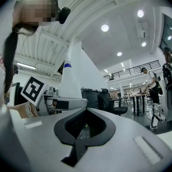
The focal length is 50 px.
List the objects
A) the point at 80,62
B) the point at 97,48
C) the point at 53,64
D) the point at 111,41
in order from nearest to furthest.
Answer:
the point at 80,62 < the point at 53,64 < the point at 111,41 < the point at 97,48

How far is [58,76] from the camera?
3.42 metres

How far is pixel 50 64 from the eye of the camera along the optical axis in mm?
2289

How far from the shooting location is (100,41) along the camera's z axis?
354.2cm

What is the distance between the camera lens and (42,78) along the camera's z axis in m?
3.12

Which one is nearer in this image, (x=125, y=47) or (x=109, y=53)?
(x=125, y=47)

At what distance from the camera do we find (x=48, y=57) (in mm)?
1858

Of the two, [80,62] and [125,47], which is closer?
[80,62]

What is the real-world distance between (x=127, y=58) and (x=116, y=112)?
6558mm

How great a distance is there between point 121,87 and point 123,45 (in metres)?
4.23

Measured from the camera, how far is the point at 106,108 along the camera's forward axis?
119.9 cm

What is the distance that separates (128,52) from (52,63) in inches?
267.44

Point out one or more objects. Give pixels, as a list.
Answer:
- spray bottle (72, 75)

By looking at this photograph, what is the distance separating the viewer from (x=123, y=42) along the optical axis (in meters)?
3.03

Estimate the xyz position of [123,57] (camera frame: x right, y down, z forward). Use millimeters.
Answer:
(4278, -3302, 4513)

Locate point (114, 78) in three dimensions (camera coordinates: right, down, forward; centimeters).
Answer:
(338.9, -95.2, 560.3)

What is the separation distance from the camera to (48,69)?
2.76 meters

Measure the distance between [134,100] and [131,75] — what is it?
355.0cm
